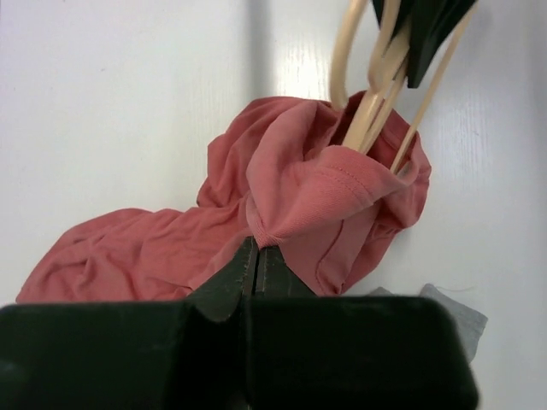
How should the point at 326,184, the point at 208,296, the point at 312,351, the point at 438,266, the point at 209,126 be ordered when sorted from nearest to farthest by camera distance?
the point at 312,351 → the point at 208,296 → the point at 326,184 → the point at 438,266 → the point at 209,126

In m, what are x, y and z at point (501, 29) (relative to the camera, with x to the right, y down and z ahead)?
(0.239, -0.188, 0.353)

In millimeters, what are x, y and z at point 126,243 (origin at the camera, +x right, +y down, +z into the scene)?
(-159, 41, 353)

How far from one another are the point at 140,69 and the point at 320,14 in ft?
0.732

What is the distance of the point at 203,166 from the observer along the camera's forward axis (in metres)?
0.385

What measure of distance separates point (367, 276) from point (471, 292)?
10.6cm

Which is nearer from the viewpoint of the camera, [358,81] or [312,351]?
[312,351]

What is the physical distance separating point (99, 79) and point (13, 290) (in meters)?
0.280

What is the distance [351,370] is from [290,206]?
128 mm

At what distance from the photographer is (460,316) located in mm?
326

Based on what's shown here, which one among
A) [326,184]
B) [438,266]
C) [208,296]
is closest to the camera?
[208,296]

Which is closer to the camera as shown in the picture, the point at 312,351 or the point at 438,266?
the point at 312,351

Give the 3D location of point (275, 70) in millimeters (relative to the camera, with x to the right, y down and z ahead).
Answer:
(-1, -154, 381)

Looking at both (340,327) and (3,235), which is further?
(3,235)

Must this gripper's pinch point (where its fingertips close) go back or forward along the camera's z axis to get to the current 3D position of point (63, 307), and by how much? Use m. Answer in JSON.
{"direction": "back", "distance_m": 0.115}

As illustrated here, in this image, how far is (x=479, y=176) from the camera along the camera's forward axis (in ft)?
1.140

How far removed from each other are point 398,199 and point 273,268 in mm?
194

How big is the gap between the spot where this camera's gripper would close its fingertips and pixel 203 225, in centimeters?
20.2

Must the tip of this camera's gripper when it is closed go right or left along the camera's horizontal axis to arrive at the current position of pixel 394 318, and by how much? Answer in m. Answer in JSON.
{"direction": "right", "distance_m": 0.018}

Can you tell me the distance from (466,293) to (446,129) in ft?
0.567

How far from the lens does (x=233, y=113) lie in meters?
0.384

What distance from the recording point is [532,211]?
0.339 meters

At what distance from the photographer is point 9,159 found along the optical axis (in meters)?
0.418

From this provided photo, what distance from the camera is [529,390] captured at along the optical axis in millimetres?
330

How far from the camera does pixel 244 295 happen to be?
0.086m

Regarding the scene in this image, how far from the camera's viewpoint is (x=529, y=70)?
347mm

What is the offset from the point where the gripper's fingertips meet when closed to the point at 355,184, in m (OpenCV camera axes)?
(0.045, -0.029, 0.014)
